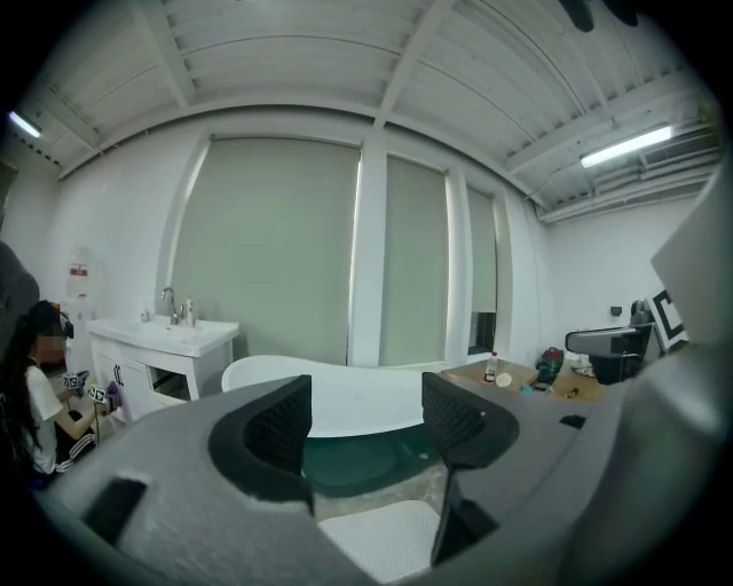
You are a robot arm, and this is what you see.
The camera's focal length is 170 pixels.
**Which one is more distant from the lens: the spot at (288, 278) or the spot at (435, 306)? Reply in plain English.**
The spot at (435, 306) lies farther out.

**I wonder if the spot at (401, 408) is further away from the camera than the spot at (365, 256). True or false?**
false

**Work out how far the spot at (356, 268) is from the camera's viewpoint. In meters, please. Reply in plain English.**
The spot at (356, 268) sits about 1.28 meters away.

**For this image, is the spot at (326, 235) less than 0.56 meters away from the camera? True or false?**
false

